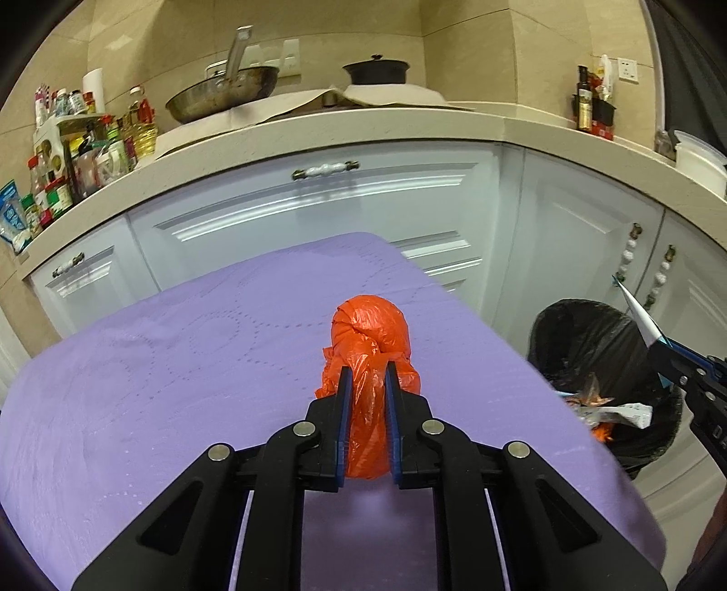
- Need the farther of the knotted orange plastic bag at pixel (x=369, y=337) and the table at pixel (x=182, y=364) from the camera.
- It would be the table.
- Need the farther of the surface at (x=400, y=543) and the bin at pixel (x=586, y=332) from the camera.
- It would be the bin at pixel (x=586, y=332).
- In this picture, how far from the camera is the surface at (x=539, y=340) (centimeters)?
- It's about 33 cm away.
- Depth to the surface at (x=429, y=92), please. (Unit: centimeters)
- It's about 55 cm away.
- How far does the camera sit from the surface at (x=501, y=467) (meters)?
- 0.06 m from the camera.
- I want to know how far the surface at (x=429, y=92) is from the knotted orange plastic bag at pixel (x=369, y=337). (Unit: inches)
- approx 29 in
